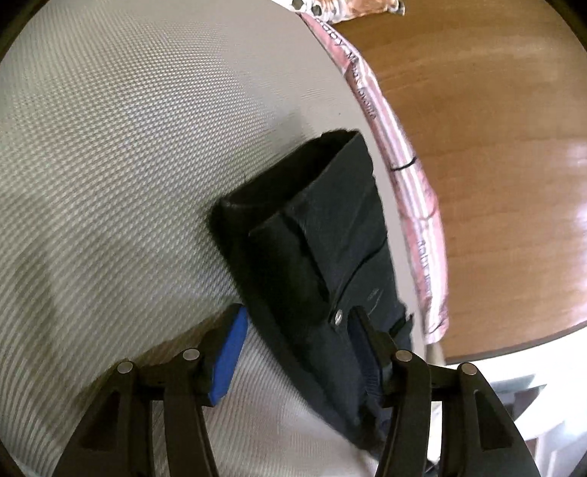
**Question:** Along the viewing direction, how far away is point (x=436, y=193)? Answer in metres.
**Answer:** about 0.620 m

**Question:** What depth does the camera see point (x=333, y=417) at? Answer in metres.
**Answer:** about 0.155 m

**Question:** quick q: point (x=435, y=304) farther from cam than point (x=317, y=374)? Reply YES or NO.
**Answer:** YES

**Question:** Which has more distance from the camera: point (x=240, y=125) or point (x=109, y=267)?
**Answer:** point (x=240, y=125)

